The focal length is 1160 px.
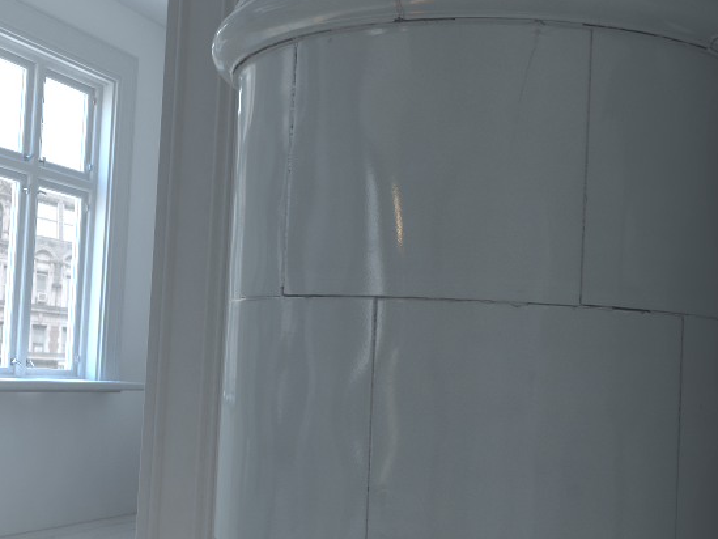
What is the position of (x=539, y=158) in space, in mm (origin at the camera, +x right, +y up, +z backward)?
(200, 122, -1290)

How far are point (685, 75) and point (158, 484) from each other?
1.17 meters

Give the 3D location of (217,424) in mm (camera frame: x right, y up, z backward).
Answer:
(-246, -270, -2008)

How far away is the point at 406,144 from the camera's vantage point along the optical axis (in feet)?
4.31

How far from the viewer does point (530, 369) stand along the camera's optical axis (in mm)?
1269

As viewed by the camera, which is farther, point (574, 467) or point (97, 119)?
point (97, 119)

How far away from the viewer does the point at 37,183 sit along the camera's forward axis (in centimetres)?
575

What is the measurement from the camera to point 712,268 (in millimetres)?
1377

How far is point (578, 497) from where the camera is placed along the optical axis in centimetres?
127

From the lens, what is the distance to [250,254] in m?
1.46

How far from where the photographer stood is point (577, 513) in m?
1.26

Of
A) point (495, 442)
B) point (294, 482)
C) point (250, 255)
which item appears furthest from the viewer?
point (250, 255)

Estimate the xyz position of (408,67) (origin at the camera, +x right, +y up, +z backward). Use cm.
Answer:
(6, 23, -132)

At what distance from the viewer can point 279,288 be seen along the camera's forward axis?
55.0 inches

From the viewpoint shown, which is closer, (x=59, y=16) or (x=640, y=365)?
(x=640, y=365)

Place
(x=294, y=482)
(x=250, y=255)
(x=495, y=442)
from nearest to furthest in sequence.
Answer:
1. (x=495, y=442)
2. (x=294, y=482)
3. (x=250, y=255)

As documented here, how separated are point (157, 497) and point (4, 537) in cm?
377

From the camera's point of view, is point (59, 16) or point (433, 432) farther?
point (59, 16)

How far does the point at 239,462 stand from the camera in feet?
4.72

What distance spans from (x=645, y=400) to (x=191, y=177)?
3.43 ft

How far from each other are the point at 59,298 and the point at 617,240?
506 centimetres

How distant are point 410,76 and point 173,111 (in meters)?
0.88

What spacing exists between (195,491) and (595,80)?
1.08 meters
